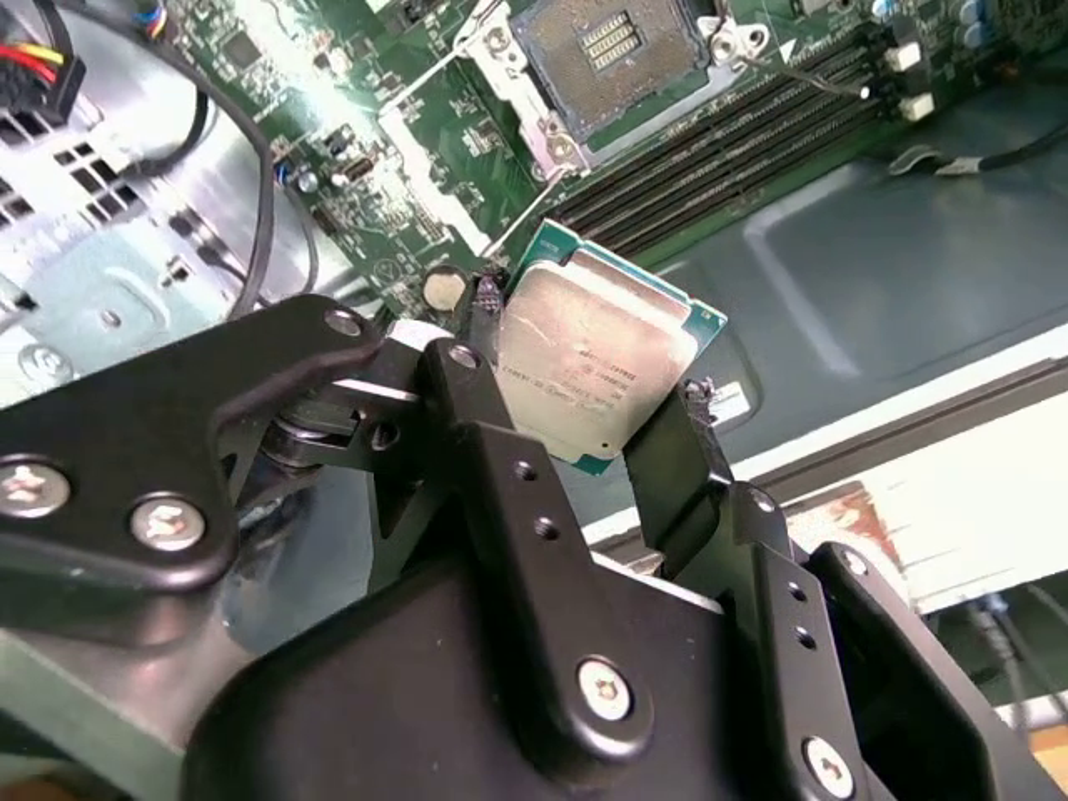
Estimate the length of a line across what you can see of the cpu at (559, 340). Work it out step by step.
Actual size ≈ 4.3 cm
Endpoints: (502, 308), (662, 398)
Apparent size = √((662 − 502)² + (398 − 308)²) = 184 px
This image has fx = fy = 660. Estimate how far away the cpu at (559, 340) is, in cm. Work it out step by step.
Distance = focal length × actual size / apparent size = 660 × 4.3 / 184 = 15.4 cm
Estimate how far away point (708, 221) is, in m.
0.286
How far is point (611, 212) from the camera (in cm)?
28.3
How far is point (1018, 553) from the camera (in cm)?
44.5
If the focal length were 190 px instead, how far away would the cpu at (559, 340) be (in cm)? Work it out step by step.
Distance = focal length × actual size / apparent size = 190 × 4.3 / 184 = 4.4 cm
